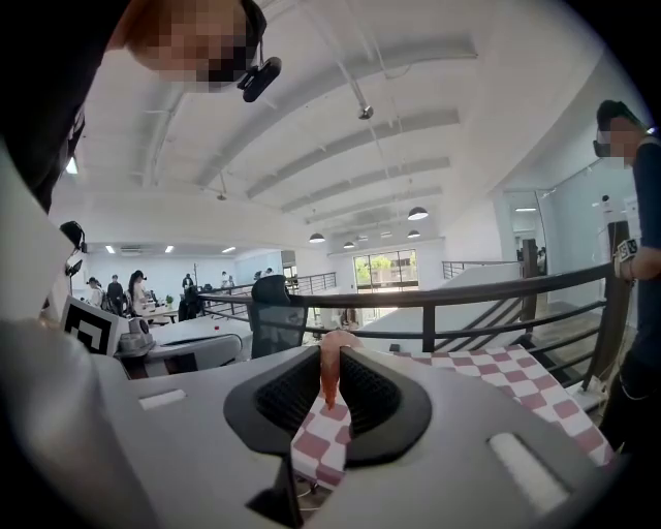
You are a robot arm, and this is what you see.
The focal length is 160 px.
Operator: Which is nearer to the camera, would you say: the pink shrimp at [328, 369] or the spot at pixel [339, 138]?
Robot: pink shrimp at [328, 369]
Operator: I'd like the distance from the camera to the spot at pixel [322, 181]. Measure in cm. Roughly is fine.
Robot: 412
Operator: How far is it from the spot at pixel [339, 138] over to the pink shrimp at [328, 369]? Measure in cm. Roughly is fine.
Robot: 372
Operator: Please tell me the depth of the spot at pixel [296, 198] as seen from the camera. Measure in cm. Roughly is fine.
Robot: 498
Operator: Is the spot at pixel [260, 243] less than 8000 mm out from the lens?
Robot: yep
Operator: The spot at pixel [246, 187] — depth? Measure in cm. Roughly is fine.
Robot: 377
